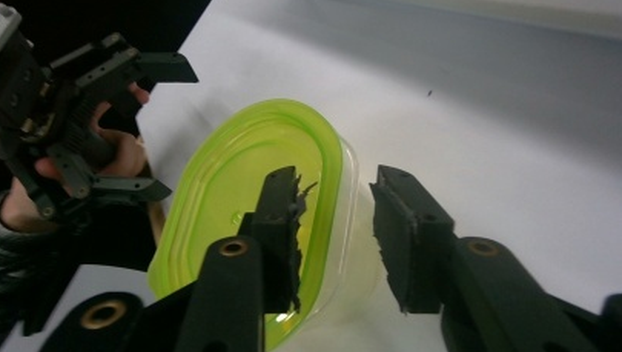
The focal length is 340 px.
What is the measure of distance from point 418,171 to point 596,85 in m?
0.072

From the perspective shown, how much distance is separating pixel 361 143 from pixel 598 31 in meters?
0.106

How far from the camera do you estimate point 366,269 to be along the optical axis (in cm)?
15.8

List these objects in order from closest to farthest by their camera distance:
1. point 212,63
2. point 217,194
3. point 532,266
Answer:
1. point 532,266
2. point 217,194
3. point 212,63

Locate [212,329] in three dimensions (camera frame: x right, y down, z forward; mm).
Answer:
(-15, 23, 50)

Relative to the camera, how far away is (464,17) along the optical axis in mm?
170

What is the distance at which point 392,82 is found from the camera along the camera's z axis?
18.6 cm

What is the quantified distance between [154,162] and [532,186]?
34.4 cm

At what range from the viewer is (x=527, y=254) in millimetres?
120

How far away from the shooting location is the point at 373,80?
19.6cm

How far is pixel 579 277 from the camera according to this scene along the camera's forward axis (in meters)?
0.109

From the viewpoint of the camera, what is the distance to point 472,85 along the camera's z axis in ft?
0.507

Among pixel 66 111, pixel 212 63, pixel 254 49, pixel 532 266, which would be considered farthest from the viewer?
pixel 212 63

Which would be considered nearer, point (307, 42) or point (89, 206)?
point (89, 206)

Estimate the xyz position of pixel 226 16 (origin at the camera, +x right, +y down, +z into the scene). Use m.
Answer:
(-0.095, -0.181, 0.374)

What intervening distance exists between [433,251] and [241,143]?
0.340 ft

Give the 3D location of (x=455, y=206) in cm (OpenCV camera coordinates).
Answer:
(6.1, 1.3, 14.2)

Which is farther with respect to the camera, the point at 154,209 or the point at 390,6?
the point at 154,209

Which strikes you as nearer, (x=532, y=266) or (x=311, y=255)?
(x=311, y=255)

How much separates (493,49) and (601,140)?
61 millimetres

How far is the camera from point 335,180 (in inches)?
3.45

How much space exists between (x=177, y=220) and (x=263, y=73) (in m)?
0.162

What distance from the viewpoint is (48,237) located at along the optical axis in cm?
31.8
